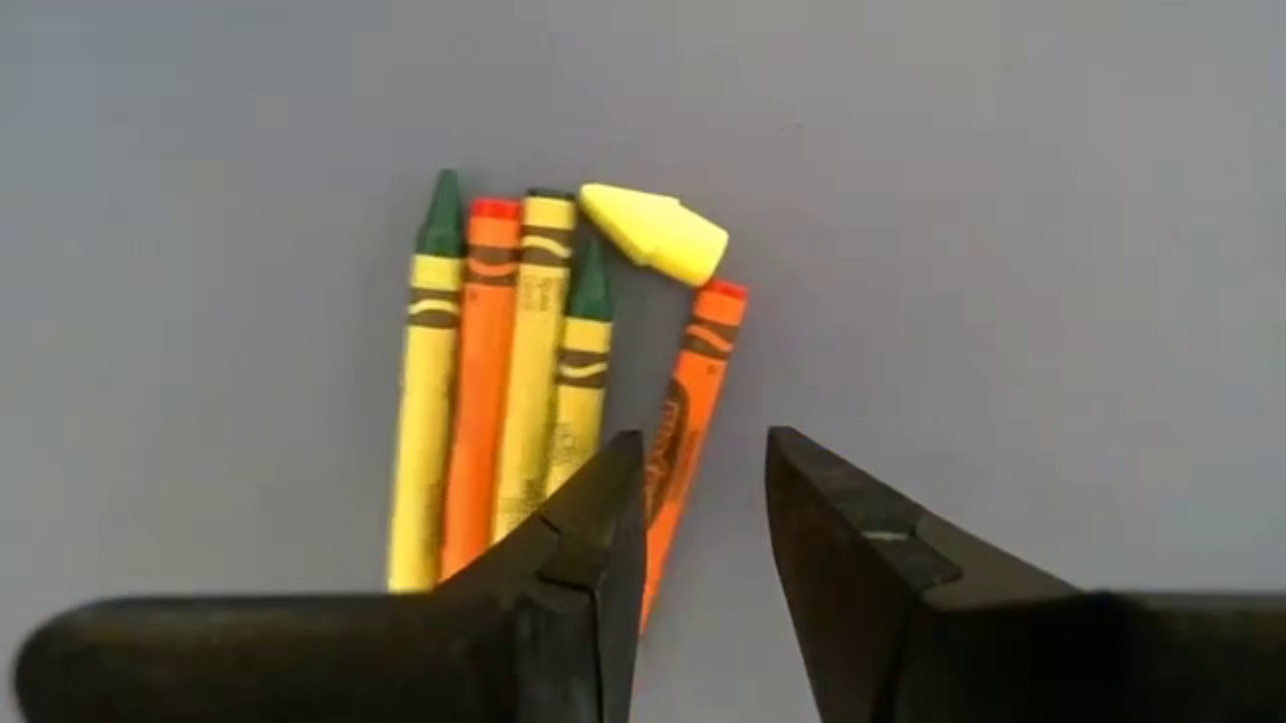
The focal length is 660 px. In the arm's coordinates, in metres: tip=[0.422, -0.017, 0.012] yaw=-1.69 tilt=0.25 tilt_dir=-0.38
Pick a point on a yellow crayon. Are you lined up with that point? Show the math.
Yellow crayon: pixel (439, 244)
Spot straight below the gripper: (696, 454)
Offset right in the picture ~ -0.045 m
Offset up in the picture ~ 0.038 m
Picture right, in the arm's axes = (cos(yaw), sin(yaw)) = (cos(-1.69), sin(-1.69)) = (-0.119, -0.993)
Picture up, in the arm's axes = (-sin(yaw), cos(yaw)) = (0.993, -0.119)
Move = offset right * picture right + offset up * picture up = -0.045 * (-0.119, -0.993) + 0.038 * (0.993, -0.119) = (0.043, 0.040) m
New position = tip + move = (0.422, -0.017) + (0.043, 0.040) = (0.465, 0.023) m
Length of the move = sqrt(0.043**2 + 0.040**2) = 0.059 m
Lined up (within 0.02 m)? 0.059 >= 0.02, so no
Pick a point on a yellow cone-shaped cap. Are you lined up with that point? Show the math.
Yellow cone-shaped cap: pixel (672, 242)
Spot straight below the gripper: (696, 454)
Offset right in the picture ~ -0.006 m
Offset up in the picture ~ 0.038 m
Picture right, in the arm's axes = (cos(yaw), sin(yaw)) = (cos(-1.69), sin(-1.69)) = (-0.119, -0.993)
Picture up, in the arm's axes = (-sin(yaw), cos(yaw)) = (0.993, -0.119)
Move = offset right * picture right + offset up * picture up = -0.006 * (-0.119, -0.993) + 0.038 * (0.993, -0.119) = (0.038, 0.001) m
New position = tip + move = (0.422, -0.017) + (0.038, 0.001) = (0.460, -0.016) m
Length of the move = sqrt(0.038**2 + 0.001**2) = 0.038 m
Lined up (within 0.02 m)? 0.038 >= 0.02, so no
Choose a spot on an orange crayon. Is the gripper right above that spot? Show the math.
Orange crayon: pixel (720, 298)
Spot straight below the gripper: (696, 454)
Offset right in the picture ~ 0.004 m
Offset up in the picture ~ 0.029 m
Picture right, in the arm's axes = (cos(yaw), sin(yaw)) = (cos(-1.69), sin(-1.69)) = (-0.119, -0.993)
Picture up, in the arm's axes = (-sin(yaw), cos(yaw)) = (0.993, -0.119)
Move = offset right * picture right + offset up * picture up = 0.004 * (-0.119, -0.993) + 0.029 * (0.993, -0.119) = (0.028, -0.007) m
New position = tip + move = (0.422, -0.017) + (0.028, -0.007) = (0.450, -0.024) m
Length of the move = sqrt(0.028**2 + (-0.007)**2) = 0.029 m
Lined up (within 0.02 m)? 0.029 >= 0.02, so no
